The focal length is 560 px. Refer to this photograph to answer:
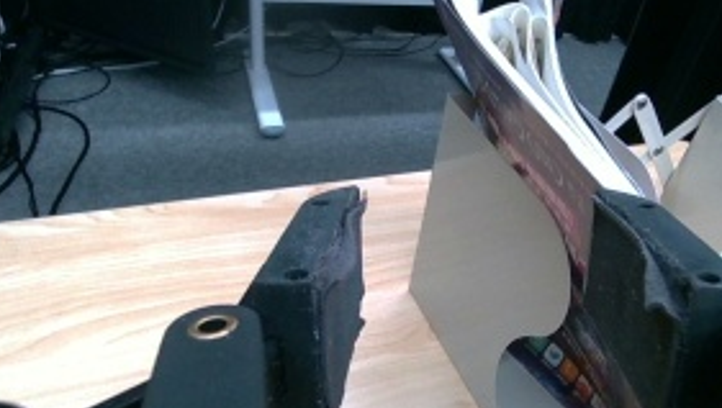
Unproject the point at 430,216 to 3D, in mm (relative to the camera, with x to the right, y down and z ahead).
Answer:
(47, 8, 367)

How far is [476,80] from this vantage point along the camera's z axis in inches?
10.76

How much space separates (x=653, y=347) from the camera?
75 mm

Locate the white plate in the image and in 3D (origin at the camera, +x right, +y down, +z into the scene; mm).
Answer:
(492, 278), at (74, 42, 306)

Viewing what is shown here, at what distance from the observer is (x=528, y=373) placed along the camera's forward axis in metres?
0.378

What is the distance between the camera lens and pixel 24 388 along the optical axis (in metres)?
0.352

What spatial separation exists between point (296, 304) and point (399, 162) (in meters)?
1.538

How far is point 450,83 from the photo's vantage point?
6.494 ft

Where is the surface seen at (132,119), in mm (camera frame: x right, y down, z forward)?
(-634, -238, 1638)

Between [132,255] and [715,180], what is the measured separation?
0.446 metres

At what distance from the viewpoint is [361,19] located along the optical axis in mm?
2214

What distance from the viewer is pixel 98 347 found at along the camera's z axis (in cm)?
37.5

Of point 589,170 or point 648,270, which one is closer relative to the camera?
point 648,270

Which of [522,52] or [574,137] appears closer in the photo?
[574,137]

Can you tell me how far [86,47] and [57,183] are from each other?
0.681m

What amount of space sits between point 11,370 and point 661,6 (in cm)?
156.6

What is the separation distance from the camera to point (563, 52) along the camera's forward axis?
2335 millimetres

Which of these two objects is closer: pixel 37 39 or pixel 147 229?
pixel 147 229
